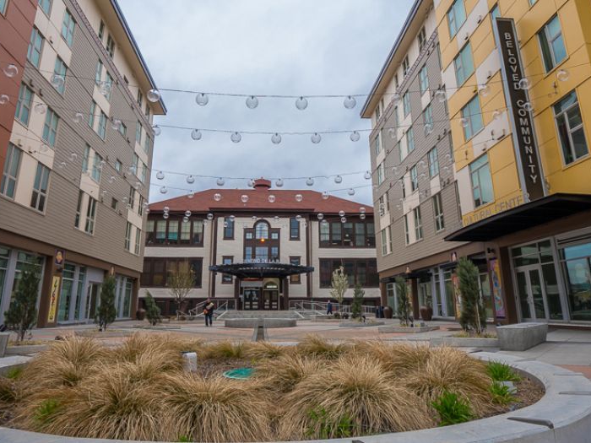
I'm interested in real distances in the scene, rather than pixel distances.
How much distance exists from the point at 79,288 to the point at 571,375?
24.3m

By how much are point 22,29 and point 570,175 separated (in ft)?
71.6

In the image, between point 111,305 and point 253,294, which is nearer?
point 111,305

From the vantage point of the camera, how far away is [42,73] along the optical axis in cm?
1818

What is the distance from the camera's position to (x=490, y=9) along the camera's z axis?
682 inches

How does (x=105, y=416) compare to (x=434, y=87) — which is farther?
(x=434, y=87)

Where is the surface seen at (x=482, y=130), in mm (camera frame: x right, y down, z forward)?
(8487, -4143, 17710)

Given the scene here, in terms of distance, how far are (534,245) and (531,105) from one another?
5.53 meters

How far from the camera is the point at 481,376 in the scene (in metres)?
4.61

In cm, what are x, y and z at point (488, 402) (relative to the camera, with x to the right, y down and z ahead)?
(207, 194, 419)

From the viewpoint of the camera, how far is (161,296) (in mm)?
40930

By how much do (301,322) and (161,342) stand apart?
21376 mm

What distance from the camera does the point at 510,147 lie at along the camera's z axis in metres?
15.6

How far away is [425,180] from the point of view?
81.0 feet

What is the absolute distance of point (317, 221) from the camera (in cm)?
4685

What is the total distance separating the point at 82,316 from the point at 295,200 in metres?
31.5

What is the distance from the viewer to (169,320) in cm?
2757

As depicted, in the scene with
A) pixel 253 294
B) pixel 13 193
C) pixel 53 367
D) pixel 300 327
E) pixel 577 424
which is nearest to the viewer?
pixel 577 424

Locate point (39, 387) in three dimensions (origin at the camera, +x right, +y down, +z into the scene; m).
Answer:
(-2.91, 1.89, 4.36)

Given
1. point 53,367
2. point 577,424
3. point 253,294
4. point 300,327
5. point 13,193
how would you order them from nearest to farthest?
point 577,424, point 53,367, point 13,193, point 300,327, point 253,294

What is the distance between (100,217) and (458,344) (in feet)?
73.5

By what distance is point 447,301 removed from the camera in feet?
75.4

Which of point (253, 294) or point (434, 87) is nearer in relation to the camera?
point (434, 87)
